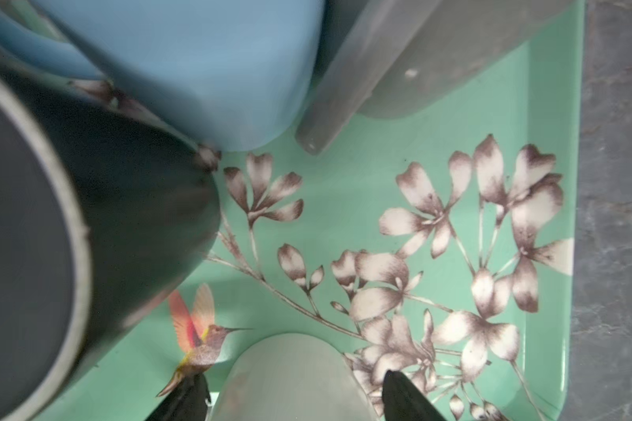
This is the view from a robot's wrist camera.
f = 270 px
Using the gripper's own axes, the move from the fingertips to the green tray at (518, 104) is 12 centimeters to the right, 8 centimeters up and 9 centimeters forward.
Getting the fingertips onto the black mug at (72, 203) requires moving 4 centimeters to the left, 7 centimeters up and 2 centimeters back.
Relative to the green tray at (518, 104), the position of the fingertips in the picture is lower.
